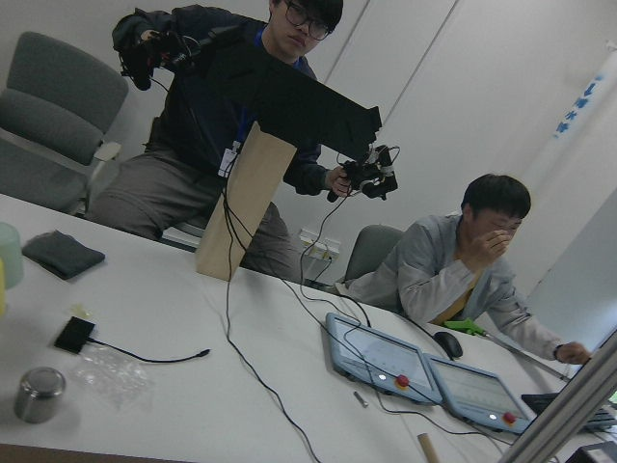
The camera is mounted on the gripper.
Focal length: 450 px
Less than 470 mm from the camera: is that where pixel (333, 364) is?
No
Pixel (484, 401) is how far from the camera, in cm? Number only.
100.5
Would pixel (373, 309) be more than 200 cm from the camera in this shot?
No
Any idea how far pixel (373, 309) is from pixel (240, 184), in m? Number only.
0.532
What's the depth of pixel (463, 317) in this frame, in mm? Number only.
1445
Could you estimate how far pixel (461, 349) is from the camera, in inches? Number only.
45.8
